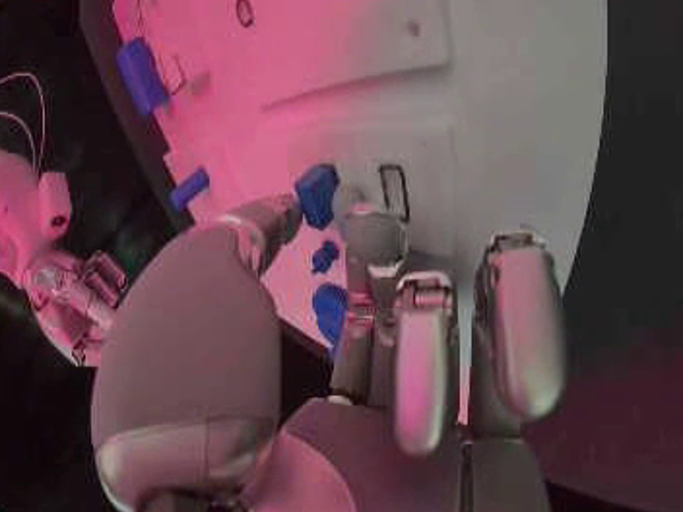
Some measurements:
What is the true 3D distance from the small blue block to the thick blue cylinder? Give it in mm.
207 millimeters

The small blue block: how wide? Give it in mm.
19 millimeters

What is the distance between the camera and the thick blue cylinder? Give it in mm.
188 millimeters

